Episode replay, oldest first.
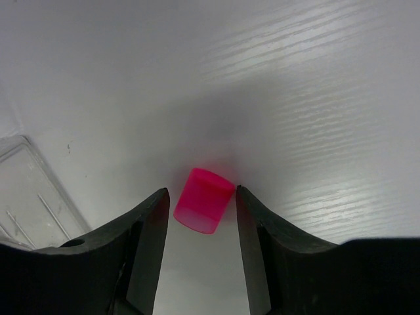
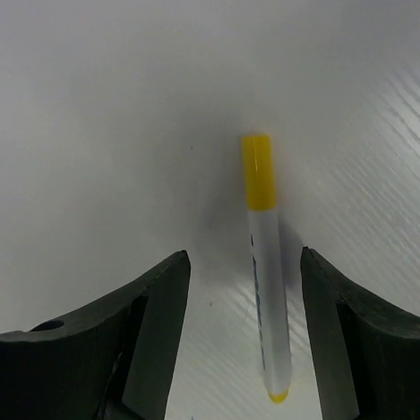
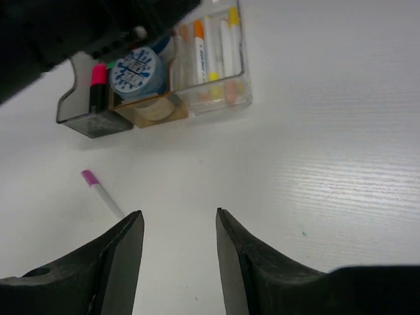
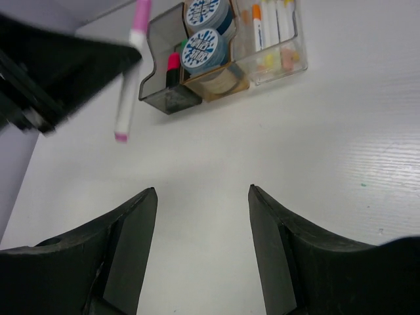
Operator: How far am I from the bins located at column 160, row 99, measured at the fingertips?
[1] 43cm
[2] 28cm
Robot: [2]
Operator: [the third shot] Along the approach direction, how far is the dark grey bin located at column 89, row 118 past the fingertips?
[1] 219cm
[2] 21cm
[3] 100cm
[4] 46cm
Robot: [2]
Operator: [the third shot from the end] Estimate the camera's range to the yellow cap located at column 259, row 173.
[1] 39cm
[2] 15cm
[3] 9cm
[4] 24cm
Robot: [2]
